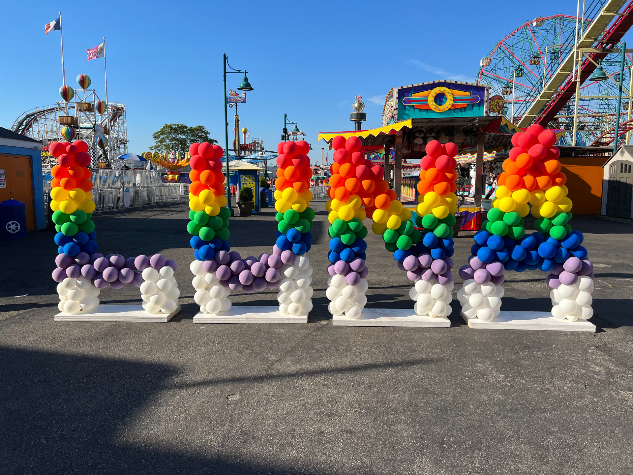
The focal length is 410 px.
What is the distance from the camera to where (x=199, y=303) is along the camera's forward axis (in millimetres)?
5125

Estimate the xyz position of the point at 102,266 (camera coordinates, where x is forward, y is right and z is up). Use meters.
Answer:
(5.14, -2.70, -0.36)

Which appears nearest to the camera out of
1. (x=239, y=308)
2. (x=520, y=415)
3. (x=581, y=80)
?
(x=520, y=415)

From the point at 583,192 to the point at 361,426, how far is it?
69.4 feet

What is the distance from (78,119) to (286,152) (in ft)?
126

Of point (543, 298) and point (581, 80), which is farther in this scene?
point (581, 80)

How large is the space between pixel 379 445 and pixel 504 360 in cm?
193

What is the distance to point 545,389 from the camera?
3.43 meters

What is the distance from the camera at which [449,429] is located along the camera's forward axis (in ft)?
9.48

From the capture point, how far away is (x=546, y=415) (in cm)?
306

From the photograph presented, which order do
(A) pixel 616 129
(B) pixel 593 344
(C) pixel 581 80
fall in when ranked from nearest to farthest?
(B) pixel 593 344, (A) pixel 616 129, (C) pixel 581 80

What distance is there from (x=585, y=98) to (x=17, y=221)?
2866cm

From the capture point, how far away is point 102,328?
4.90 meters

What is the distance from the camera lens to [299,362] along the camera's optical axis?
12.9ft

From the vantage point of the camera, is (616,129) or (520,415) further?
(616,129)

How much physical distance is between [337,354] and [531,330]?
240 cm

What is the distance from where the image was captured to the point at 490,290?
4.84 meters

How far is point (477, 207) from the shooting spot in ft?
41.0

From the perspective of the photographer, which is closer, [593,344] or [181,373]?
[181,373]

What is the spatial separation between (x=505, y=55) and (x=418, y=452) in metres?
50.5

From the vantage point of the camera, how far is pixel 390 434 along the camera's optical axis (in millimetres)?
2830

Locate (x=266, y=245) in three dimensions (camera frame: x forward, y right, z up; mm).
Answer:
(10742, -1321, -221)

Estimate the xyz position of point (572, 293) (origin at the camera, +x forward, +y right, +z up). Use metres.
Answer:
(4.80, 3.00, -0.65)
